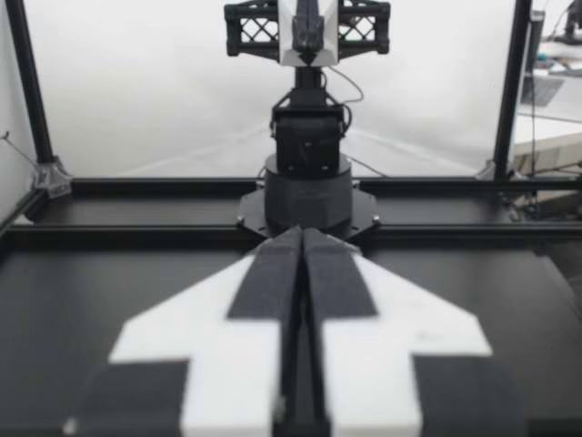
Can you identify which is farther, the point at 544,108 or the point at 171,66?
the point at 544,108

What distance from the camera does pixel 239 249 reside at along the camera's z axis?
0.752 metres

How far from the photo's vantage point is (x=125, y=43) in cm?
89.8

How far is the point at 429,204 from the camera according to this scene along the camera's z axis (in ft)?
2.855

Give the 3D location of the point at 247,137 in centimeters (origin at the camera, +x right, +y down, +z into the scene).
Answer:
(-10.6, -13.4, 100.2)

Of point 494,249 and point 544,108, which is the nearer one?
point 494,249

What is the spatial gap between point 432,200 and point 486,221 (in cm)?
9.4

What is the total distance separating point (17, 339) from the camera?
594 millimetres

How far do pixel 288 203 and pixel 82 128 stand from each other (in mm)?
416

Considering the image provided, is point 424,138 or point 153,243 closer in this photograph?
point 153,243

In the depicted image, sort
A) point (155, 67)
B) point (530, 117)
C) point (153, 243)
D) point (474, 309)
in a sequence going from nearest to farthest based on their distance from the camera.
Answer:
point (474, 309), point (153, 243), point (155, 67), point (530, 117)

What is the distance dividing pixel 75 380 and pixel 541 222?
602 mm

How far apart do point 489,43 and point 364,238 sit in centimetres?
37.2

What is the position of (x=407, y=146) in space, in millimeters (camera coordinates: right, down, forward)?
(165, -117, 974)

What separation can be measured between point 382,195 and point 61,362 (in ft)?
1.700

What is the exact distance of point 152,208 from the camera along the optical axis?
86.7 centimetres

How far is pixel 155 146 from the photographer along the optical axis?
3.215 ft

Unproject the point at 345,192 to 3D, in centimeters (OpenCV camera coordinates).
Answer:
(4.6, -2.9, 74.2)

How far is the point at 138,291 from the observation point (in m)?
0.669

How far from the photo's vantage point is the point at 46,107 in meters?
0.907

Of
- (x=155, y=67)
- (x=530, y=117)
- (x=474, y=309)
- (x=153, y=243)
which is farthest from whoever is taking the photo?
(x=530, y=117)

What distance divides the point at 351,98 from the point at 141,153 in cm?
36.4

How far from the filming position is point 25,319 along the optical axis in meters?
0.624
